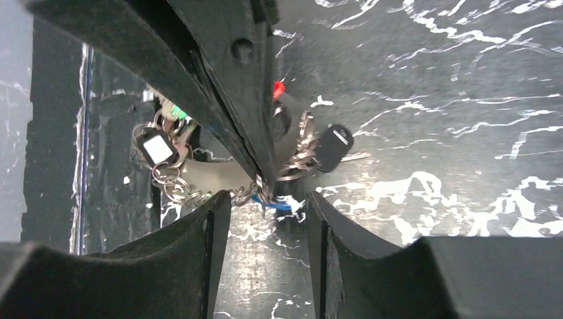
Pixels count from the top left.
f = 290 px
<question>How far is it from the fingertips to the black tag at (333, 149) in mm? Digits only.</question>
<answer>89</answer>
